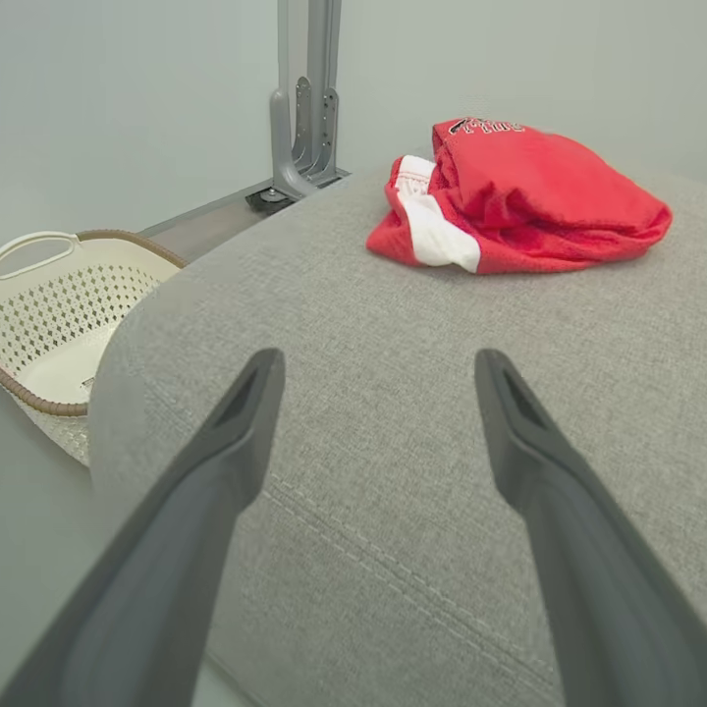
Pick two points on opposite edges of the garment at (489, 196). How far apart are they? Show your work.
Physical span ≈ 17.9 cm
Endpoints: (387, 185), (671, 218)
Span in pixels = √((671 - 387)² + (218 - 185)²) = 286 px
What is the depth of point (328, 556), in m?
0.19
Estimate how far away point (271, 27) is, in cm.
82.0
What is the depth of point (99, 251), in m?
0.66
